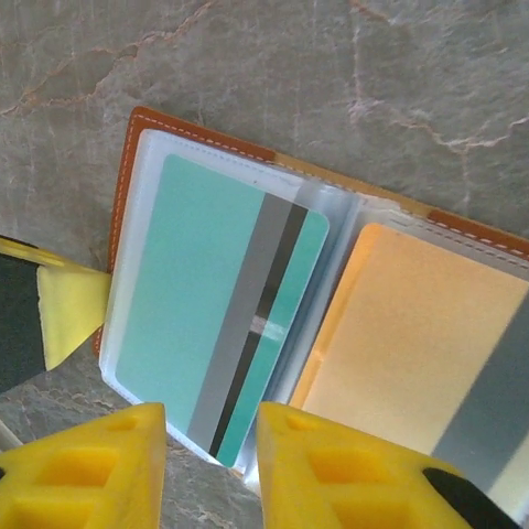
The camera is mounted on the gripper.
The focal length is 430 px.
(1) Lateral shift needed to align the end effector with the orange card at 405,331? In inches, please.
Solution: 1.8 in right
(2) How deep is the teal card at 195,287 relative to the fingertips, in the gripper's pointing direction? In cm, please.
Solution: ~4.5 cm
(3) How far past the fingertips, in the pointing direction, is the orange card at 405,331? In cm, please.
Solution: ~1.3 cm
